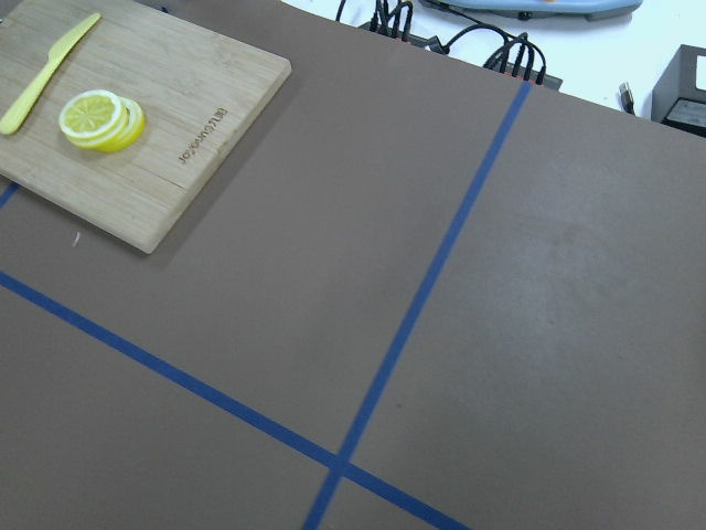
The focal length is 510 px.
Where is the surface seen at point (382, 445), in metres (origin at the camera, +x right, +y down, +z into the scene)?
(0.020, 0.132, 0.369)

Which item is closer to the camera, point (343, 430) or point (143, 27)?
point (343, 430)

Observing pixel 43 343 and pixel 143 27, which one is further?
pixel 143 27

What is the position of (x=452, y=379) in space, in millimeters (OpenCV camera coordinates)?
(75, 88, 387)

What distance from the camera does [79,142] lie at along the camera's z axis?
18.22 inches

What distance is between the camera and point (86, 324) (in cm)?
42.3

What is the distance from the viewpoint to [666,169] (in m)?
0.454

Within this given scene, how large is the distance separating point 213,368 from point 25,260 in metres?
0.206

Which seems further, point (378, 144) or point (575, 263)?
point (378, 144)

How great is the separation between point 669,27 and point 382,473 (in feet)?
2.208

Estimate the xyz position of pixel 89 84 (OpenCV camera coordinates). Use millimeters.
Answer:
(-268, -181, 516)

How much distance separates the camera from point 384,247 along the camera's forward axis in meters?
0.437

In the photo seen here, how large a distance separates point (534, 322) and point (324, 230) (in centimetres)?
19.0

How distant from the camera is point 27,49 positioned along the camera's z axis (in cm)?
54.3

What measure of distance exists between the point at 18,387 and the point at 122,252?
133mm

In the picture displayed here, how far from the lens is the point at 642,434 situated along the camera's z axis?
0.362 meters

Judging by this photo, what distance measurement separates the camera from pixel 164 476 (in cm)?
36.8

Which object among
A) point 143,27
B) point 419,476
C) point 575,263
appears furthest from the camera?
point 143,27

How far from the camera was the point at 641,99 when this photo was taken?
61.2cm

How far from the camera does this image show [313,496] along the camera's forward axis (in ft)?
1.172

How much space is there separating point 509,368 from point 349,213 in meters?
0.186

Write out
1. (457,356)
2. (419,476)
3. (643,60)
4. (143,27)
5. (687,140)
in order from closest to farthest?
(419,476)
(457,356)
(687,140)
(143,27)
(643,60)

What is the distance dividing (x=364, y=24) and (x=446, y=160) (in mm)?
299
